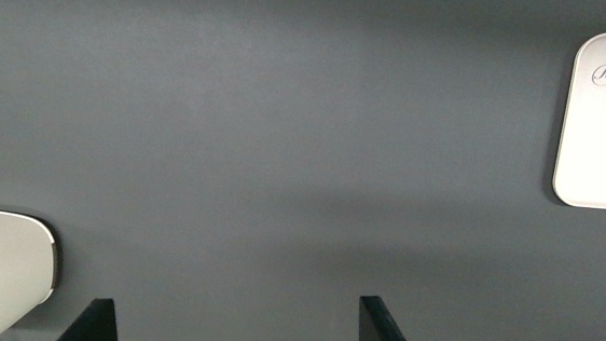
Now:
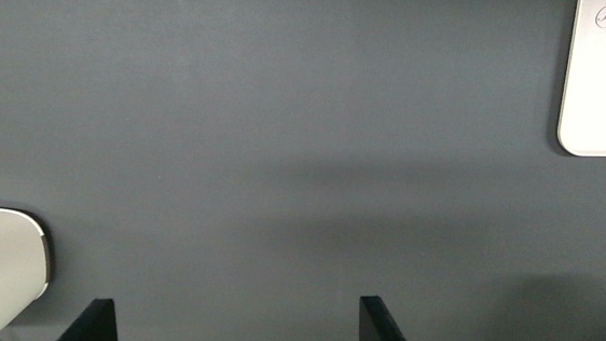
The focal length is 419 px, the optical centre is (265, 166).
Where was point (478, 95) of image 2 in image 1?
[476, 140]
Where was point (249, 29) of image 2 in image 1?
[263, 64]
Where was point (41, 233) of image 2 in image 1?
[52, 240]
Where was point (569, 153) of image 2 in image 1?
[564, 203]
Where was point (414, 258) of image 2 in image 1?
[407, 294]
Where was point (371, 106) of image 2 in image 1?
[373, 143]
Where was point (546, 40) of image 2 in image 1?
[544, 93]
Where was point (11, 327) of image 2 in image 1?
[13, 329]
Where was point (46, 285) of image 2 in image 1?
[52, 291]
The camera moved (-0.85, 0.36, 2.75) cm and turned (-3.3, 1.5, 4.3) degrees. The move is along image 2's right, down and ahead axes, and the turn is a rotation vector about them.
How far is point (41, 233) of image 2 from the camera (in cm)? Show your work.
Same point in image 1: (52, 240)
Lens distortion: small
Corrected for the turn = (52, 240) rotated by (3.3, -1.5, -4.3) degrees = (45, 232)
Disparity in x = 45 - 41 = 4 px, too small to triangulate
Depth by eye: about 56.3 cm
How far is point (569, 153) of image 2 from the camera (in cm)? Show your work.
Same point in image 1: (564, 203)
Lens distortion: small
Corrected for the turn = (564, 203) rotated by (3.3, -1.5, -4.3) degrees = (548, 157)
Disparity in x = 548 - 569 = -21 px
Pixels from centre = 548 - 265 = 283 px
Depth = (focal length * move right - pixels from centre * move ahead) / disparity = (419 * (-0.85) - 283 * 2.75) / (-21) = (-356.15 - 778.25) / (-21) = -1134.4 / (-21) = 54.0 cm
